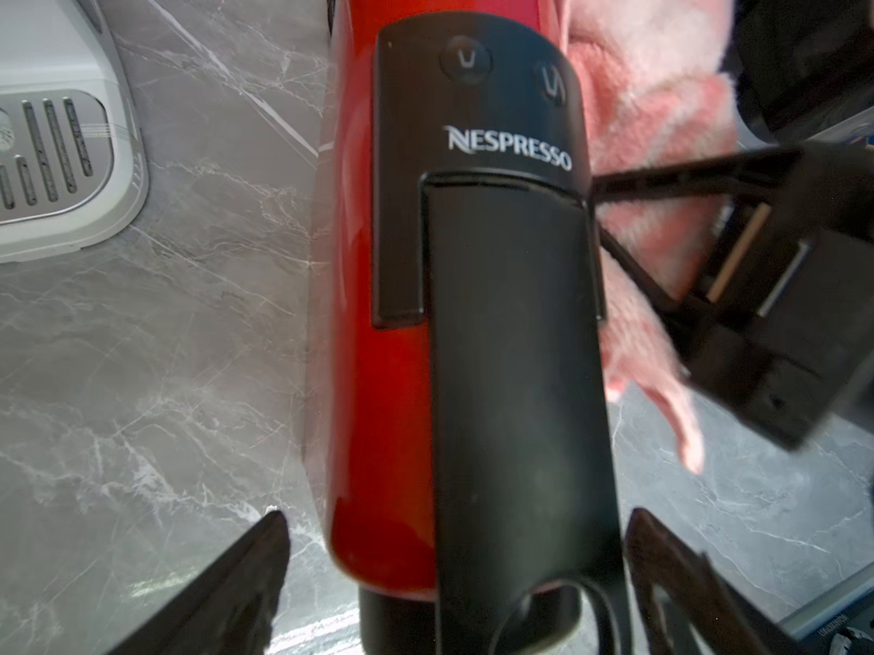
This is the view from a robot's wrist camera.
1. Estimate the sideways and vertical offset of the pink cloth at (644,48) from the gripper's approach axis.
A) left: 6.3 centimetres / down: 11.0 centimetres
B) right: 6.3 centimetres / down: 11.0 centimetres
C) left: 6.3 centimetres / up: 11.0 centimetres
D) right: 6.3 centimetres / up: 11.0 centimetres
D)
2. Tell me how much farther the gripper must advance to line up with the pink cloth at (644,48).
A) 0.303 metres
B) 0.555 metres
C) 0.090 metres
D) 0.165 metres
C)
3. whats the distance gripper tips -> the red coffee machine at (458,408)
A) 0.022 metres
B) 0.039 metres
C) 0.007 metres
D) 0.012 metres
B)
